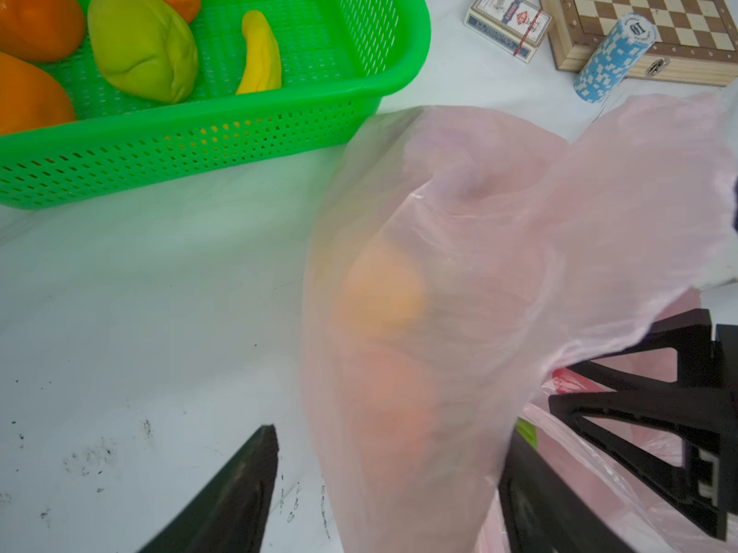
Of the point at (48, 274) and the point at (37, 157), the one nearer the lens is the point at (37, 157).
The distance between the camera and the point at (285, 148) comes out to 26.6 cm.
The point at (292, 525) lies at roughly 21.9 cm from the camera.
